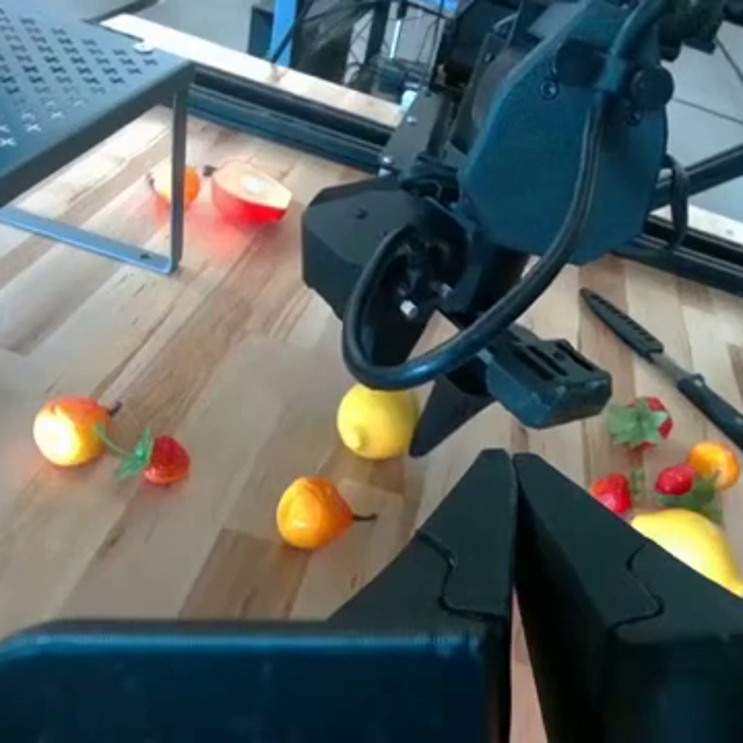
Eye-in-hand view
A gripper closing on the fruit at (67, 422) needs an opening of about 2.7 centimetres.
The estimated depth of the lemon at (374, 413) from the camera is 35.2 centimetres.
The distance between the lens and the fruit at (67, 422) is 30.0 centimetres.
